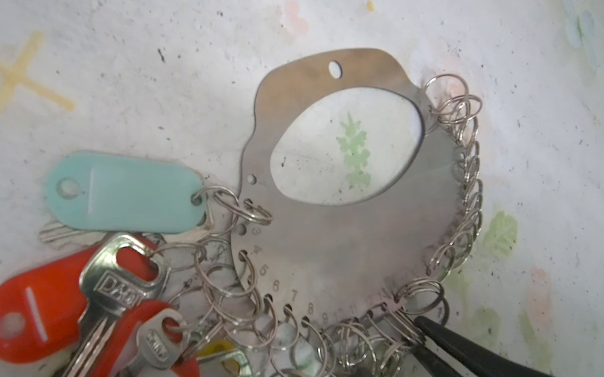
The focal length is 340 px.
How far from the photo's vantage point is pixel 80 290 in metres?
0.09

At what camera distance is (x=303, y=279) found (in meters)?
0.14

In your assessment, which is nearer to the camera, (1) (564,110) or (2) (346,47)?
(2) (346,47)

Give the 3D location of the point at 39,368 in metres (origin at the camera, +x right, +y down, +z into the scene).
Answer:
(-0.071, 0.046, 0.080)

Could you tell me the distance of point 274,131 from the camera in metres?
0.14

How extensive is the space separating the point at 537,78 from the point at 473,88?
12.1 cm

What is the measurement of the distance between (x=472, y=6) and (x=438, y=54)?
75 millimetres

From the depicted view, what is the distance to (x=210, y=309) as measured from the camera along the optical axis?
0.11 m

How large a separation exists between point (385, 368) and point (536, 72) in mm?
299

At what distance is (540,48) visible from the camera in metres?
0.36

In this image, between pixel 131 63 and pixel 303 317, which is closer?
pixel 131 63

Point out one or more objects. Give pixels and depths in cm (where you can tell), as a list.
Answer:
- keyring [348,243]
- keys [109,305]: 8.9 cm
- desk [140,13]: 11.3 cm

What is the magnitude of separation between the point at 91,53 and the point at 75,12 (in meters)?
0.01

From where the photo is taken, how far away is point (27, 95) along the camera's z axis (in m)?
0.09

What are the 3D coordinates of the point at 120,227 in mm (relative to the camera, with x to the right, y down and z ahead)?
(-58, 11, 98)

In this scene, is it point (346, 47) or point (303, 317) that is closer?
point (303, 317)

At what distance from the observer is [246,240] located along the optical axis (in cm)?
12.7

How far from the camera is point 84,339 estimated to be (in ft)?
0.28
